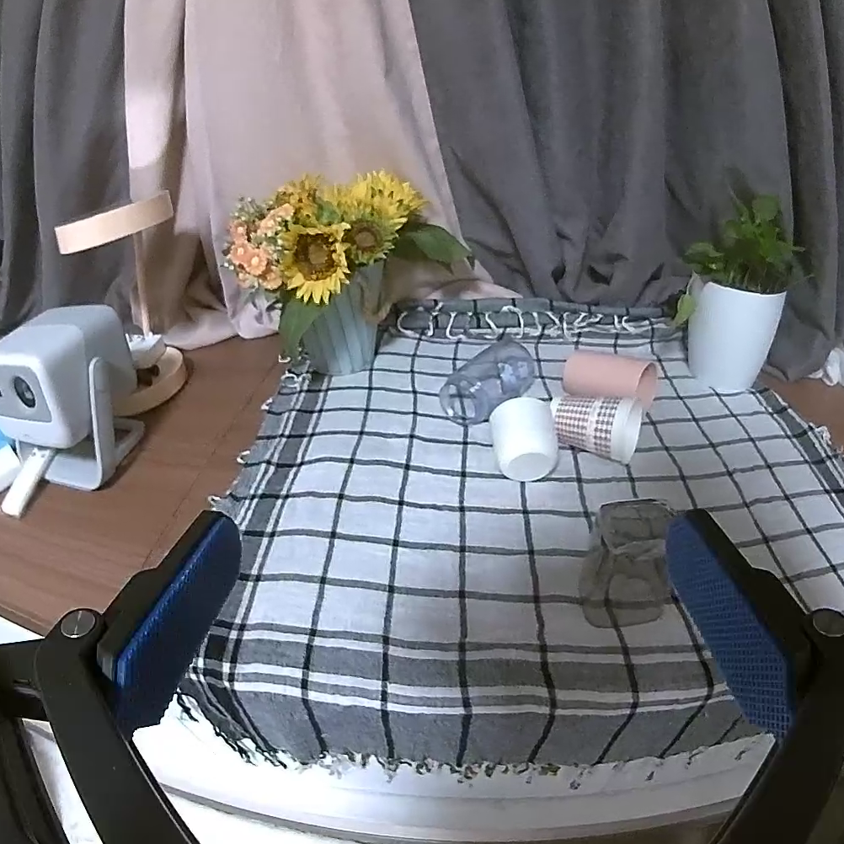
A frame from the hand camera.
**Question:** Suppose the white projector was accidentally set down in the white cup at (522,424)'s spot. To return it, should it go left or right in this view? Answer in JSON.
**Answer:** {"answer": "left"}

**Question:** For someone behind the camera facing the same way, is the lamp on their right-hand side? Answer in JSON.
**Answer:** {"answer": "no"}

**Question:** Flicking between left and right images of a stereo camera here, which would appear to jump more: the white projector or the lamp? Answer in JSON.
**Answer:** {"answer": "the white projector"}

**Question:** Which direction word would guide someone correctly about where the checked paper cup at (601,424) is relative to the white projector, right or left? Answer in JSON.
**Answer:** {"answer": "right"}

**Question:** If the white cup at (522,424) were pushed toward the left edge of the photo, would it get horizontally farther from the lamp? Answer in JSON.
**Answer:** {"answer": "no"}

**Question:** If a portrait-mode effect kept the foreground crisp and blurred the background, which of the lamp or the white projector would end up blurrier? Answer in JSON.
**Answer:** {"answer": "the lamp"}

